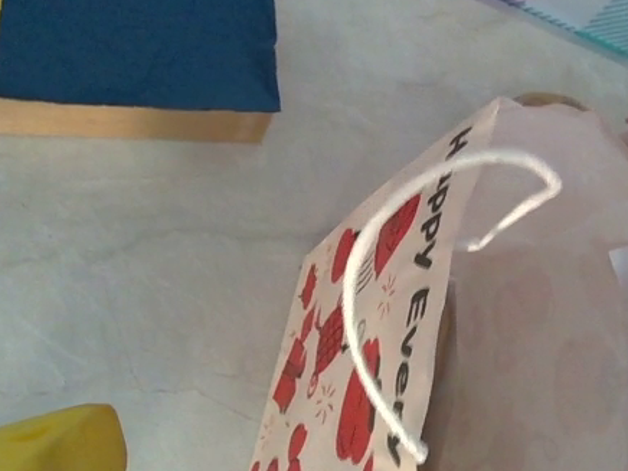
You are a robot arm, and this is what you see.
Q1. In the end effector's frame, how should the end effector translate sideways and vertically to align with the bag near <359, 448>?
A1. left by 9 mm / down by 116 mm

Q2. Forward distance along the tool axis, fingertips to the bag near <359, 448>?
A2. 101 mm

